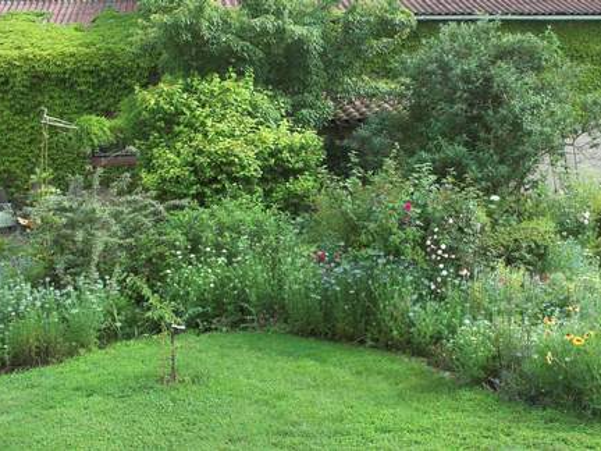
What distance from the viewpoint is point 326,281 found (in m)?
7.87

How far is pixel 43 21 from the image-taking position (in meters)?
19.2

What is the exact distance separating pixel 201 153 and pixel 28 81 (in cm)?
739

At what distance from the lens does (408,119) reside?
13.1 metres

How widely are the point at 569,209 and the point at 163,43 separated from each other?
663 centimetres

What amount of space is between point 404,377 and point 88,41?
42.3ft

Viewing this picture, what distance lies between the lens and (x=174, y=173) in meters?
11.0

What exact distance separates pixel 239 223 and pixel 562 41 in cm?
1221

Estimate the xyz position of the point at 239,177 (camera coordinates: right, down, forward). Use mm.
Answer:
(-798, -633, 11182)

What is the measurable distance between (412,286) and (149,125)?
19.2ft

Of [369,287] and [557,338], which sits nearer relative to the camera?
[557,338]

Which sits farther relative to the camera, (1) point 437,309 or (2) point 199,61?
(2) point 199,61

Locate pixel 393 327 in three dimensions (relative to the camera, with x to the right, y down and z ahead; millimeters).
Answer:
(813, 899, 7436)

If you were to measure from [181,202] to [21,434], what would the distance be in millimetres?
4300

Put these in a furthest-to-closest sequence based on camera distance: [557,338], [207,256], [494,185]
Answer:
[494,185]
[207,256]
[557,338]

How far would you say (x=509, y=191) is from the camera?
1184cm

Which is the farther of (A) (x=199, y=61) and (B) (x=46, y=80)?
(B) (x=46, y=80)

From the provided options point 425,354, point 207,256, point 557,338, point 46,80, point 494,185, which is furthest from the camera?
point 46,80

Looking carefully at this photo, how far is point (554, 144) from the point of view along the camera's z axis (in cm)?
1222

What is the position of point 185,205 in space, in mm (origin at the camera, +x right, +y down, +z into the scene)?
(-1391, -244, 10282)

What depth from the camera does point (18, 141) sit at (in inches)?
682

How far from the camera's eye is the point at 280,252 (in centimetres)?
876

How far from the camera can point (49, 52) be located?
17.0 meters
